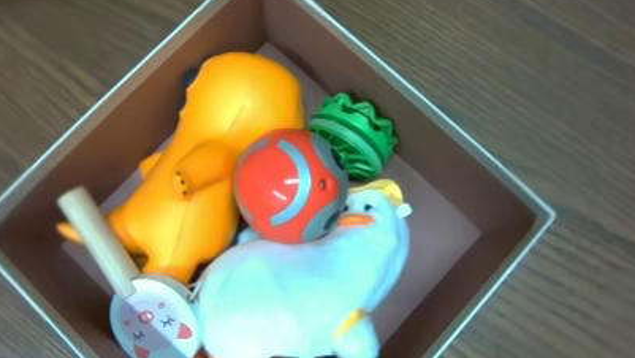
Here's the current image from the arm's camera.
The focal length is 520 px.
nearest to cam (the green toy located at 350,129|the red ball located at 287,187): The red ball.
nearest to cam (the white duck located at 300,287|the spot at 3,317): The white duck located at 300,287.
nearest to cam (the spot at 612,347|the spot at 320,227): The spot at 320,227.
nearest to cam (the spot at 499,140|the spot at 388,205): The spot at 388,205.
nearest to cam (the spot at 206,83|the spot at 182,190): The spot at 182,190.
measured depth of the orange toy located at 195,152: 9.9 inches.
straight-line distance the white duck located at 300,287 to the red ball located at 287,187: 1.9 inches.
